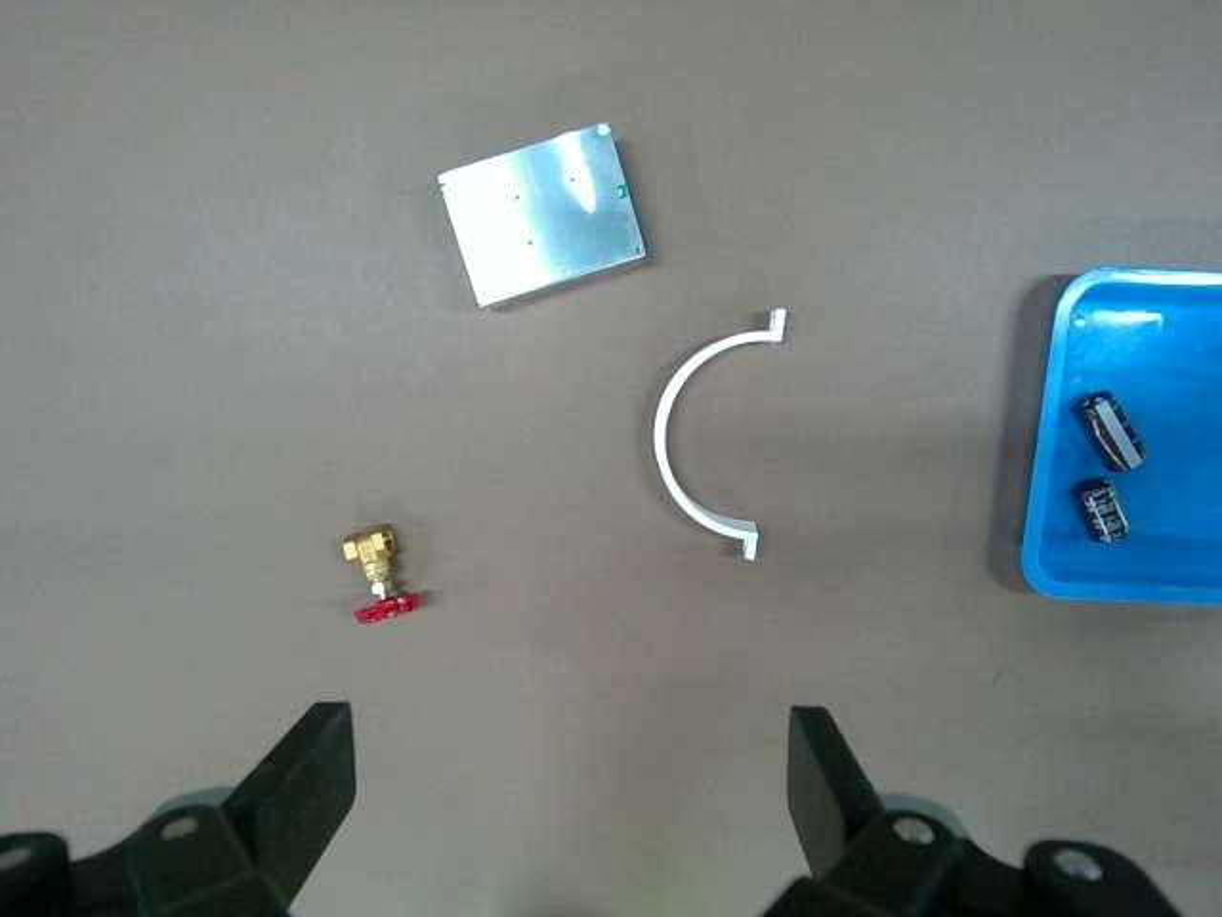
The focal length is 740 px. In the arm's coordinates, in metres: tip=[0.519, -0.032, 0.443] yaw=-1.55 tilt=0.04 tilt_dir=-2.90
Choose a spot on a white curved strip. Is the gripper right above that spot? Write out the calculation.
White curved strip: at (718, 524)
Spot straight below the gripper: (599, 471)
Error right in the picture ≈ 0.094 m
Error up in the picture ≈ -0.041 m
Picture right, in the arm's axes = (cos(yaw), sin(yaw)) = (cos(-1.55), sin(-1.55)) = (0.021, -1.000)
Picture up, in the arm's axes = (-sin(yaw), cos(yaw)) = (1.000, 0.021)
Move = error right × picture right + error up × picture up = 0.094 × (0.021, -1.000) + (-0.041) × (1.000, 0.021) = (-0.039, -0.095) m
Goal = tip + move = (0.519, -0.032) + (-0.039, -0.095) = (0.480, -0.127) m
Length of the move = √((-0.039)² + (-0.095)²) = 0.103 m
Lined up (within 0.02 m)? 0.103 ≥ 0.02, so no
